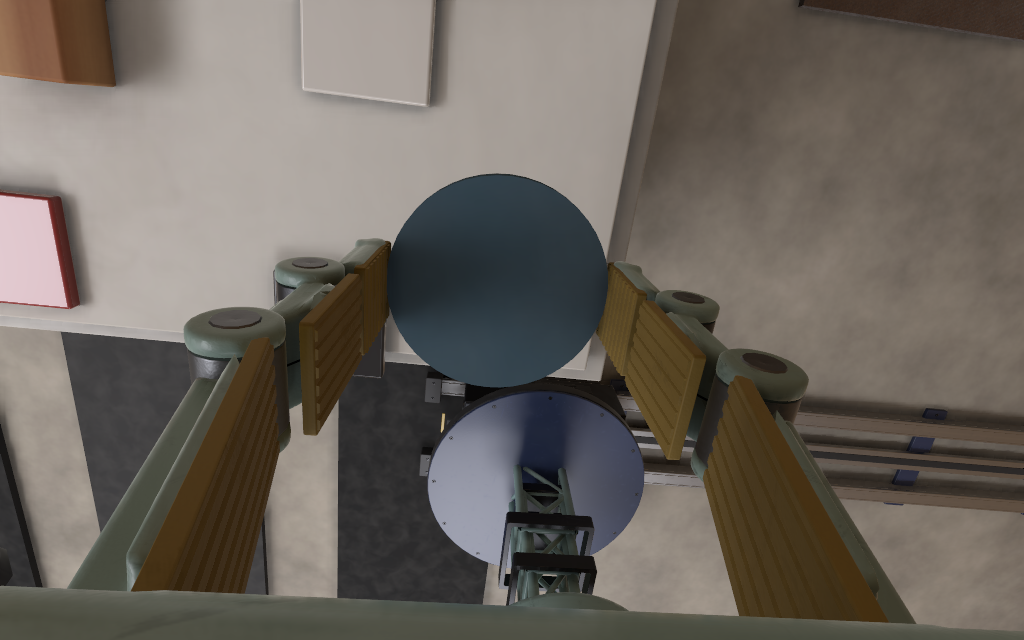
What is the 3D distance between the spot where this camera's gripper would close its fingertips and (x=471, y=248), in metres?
0.026

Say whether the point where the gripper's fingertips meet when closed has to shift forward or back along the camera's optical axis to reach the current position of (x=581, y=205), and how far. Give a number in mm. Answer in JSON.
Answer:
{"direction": "forward", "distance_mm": 138}

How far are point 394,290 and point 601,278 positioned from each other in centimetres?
8.4

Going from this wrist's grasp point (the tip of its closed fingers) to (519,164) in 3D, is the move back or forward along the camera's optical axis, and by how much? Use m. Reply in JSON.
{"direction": "forward", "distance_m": 0.128}

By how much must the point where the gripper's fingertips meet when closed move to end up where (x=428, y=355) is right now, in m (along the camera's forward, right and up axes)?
(0.023, -0.030, -0.020)

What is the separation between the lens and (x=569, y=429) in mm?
1132

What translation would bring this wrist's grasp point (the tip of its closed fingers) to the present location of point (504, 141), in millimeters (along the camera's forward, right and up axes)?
(122, 1, 104)

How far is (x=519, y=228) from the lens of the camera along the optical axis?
20.5 cm

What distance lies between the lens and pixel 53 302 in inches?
13.29

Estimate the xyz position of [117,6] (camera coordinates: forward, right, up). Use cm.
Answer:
(28.9, -21.7, 17.2)

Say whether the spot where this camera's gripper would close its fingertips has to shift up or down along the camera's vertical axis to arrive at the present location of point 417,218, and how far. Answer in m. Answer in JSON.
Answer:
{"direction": "up", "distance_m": 0.034}

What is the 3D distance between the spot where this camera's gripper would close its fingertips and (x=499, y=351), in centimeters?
3.0

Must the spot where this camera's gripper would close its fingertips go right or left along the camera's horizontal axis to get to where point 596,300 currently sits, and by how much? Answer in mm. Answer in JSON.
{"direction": "right", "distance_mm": 40}

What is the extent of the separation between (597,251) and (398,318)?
0.086 m

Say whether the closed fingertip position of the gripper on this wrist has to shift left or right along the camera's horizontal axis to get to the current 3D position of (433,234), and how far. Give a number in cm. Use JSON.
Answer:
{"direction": "left", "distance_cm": 2.5}

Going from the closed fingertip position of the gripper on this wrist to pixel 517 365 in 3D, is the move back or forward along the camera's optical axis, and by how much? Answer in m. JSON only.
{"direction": "forward", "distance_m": 0.027}

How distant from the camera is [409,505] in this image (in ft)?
4.836

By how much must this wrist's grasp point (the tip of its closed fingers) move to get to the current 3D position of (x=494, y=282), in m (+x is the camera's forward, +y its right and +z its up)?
(0.013, -0.002, 0.010)

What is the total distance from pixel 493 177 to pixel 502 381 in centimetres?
8.6

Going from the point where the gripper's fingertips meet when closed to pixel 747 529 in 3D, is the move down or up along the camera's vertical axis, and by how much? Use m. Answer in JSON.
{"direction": "down", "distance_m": 0.045}
